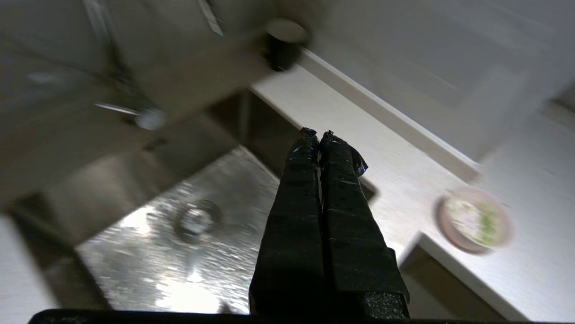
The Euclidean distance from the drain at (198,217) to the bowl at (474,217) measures 59.1 centimeters.
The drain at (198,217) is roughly 11.1 centimeters across.
